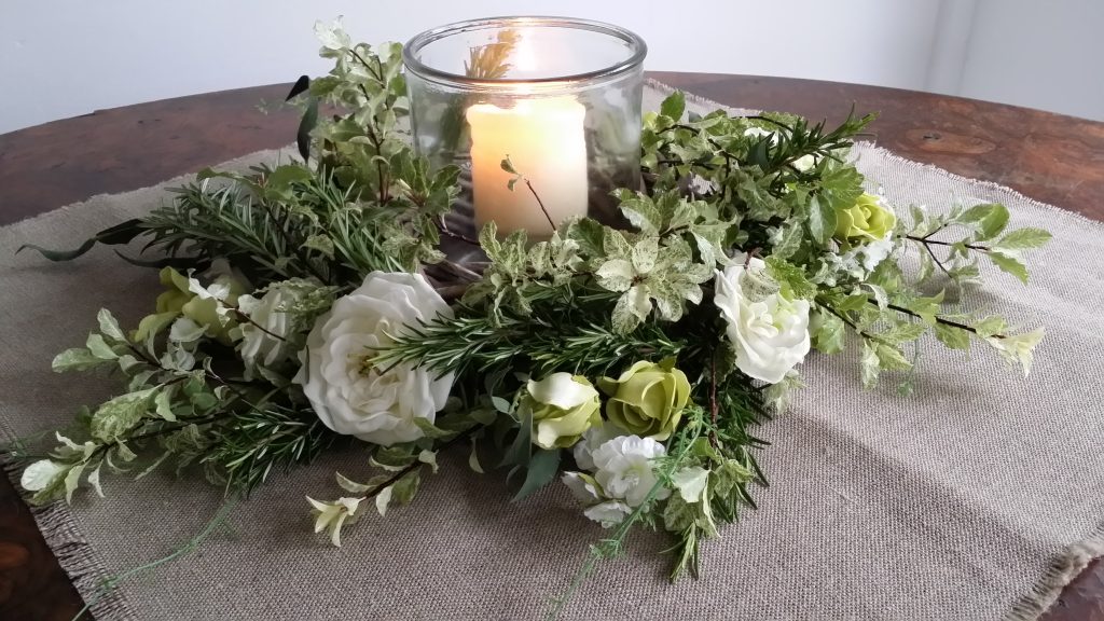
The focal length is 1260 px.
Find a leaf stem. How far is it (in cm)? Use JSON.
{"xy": [421, 464], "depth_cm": 69.7}
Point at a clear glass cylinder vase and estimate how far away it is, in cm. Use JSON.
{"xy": [532, 116], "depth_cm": 74.5}
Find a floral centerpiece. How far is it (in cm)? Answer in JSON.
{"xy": [518, 319], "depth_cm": 69.0}
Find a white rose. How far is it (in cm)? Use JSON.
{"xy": [357, 345], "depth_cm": 67.5}
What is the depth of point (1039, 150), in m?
1.02
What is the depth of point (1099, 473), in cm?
68.6
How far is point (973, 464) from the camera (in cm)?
69.5
